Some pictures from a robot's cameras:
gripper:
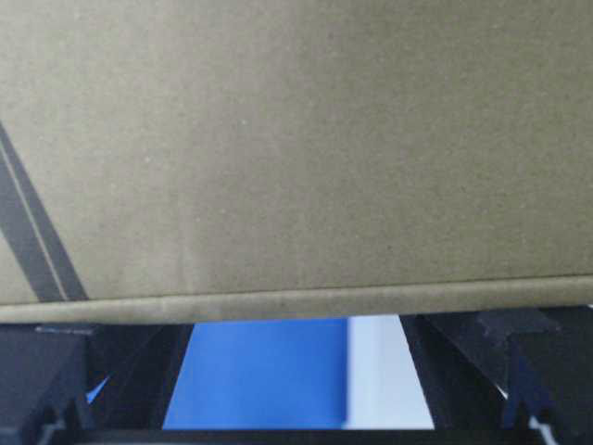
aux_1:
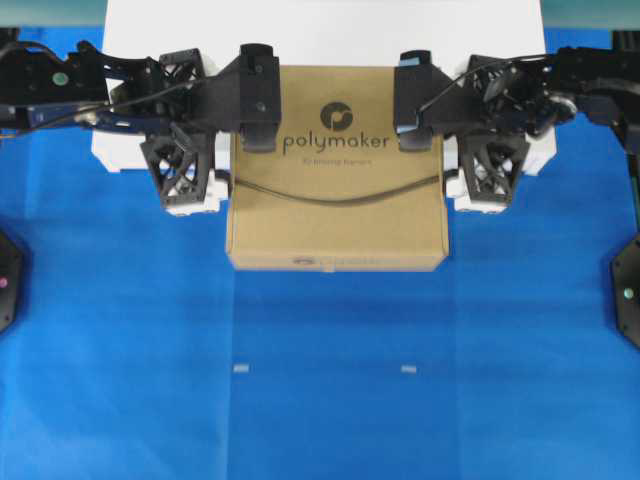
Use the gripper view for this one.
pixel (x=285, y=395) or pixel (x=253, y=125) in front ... pixel (x=253, y=125)
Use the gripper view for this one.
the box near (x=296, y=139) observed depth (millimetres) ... 85
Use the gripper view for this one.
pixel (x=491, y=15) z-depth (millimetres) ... 78
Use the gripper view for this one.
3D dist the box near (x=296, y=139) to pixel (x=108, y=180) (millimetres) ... 28
